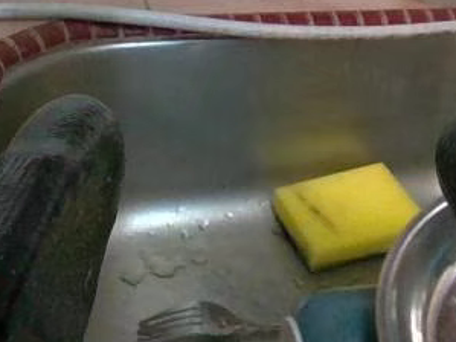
In camera coordinates, the fork seen at (202, 325) has a depth of 14.5 inches.
The depth of the yellow sponge seen at (342, 217) is 16.8 inches.
A grasp on the yellow sponge seen at (342, 217) requires a jaw opening of about 2.5 inches.
In the real world, the longest dimension of the yellow sponge seen at (342, 217) is about 3.6 inches.
